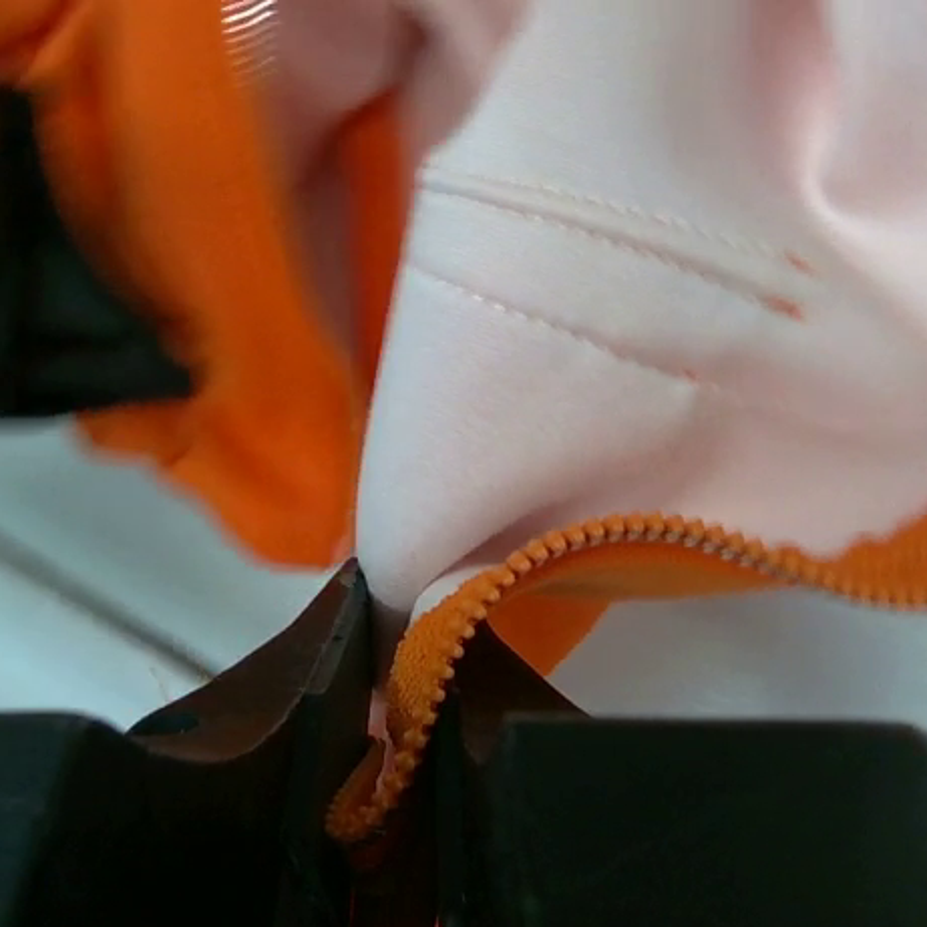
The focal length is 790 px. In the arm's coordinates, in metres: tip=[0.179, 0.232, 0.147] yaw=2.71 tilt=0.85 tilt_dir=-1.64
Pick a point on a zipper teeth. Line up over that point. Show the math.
Zipper teeth: pixel (362, 805)
Going straight down, the gripper lands at: (563, 498)
Offset right in the picture ≈ 0.021 m (measured parallel to the ground, though from here the point appears left of the landing spot)
Offset up in the picture ≈ -0.014 m
Picture right, in the arm's axes = (cos(yaw), sin(yaw)) = (cos(2.71), sin(2.71)) = (-0.908, 0.418)
Picture up, in the arm's axes = (-sin(yaw), cos(yaw)) = (-0.418, -0.908)
Move = offset right × picture right + offset up × picture up = 0.021 × (-0.908, 0.418) + (-0.014) × (-0.418, -0.908) = (-0.013, 0.021) m
Goal = tip + move = (0.179, 0.232) + (-0.013, 0.021) = (0.166, 0.253) m
Distance to move = √((-0.013)² + 0.021²) = 0.025 m
Already lined up (within 0.02 m)? 0.025 ≥ 0.02, so no
